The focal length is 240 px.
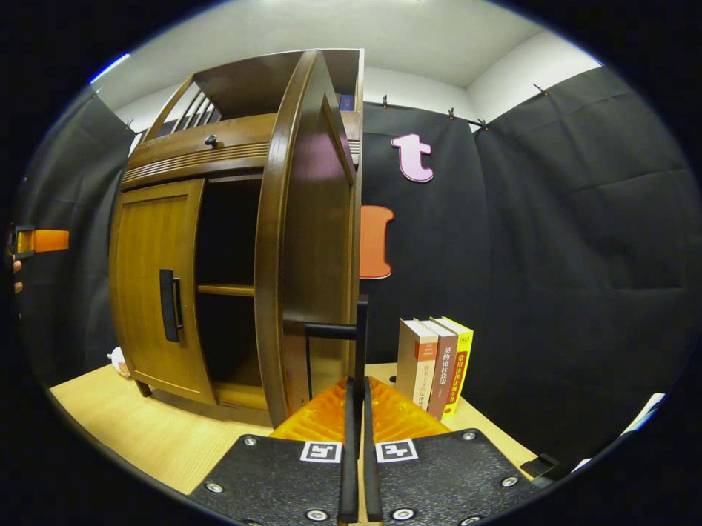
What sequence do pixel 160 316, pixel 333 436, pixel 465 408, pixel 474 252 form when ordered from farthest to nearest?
pixel 474 252, pixel 465 408, pixel 160 316, pixel 333 436

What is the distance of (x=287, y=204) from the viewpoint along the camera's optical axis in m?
0.130

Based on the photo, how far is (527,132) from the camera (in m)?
0.755

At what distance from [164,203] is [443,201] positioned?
108.4cm

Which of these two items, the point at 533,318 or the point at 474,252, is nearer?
the point at 533,318

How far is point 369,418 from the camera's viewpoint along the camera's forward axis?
82 millimetres

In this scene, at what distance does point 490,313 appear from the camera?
3.328ft

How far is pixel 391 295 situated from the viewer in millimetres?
1013

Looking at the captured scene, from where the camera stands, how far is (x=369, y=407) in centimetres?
9.2

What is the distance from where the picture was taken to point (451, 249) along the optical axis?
1029 millimetres

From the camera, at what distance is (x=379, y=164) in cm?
102.0

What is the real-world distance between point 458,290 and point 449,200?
1.601 ft

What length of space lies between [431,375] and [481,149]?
1375 mm

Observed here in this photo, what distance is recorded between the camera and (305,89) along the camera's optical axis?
0.410ft

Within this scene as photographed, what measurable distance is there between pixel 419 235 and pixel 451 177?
406mm

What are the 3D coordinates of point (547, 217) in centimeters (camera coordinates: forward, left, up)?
(72.7, -82.1, 22.2)

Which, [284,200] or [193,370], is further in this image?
[193,370]

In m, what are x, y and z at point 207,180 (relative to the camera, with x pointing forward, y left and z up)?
(0.387, 0.286, 0.188)

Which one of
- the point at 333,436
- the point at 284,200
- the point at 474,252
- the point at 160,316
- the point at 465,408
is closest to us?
the point at 333,436

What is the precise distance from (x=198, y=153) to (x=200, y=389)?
587 mm

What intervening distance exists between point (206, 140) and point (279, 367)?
1.613ft

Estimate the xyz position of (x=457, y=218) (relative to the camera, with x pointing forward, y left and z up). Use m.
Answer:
(1.041, -0.511, 0.246)

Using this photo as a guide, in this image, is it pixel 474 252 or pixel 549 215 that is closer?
pixel 549 215
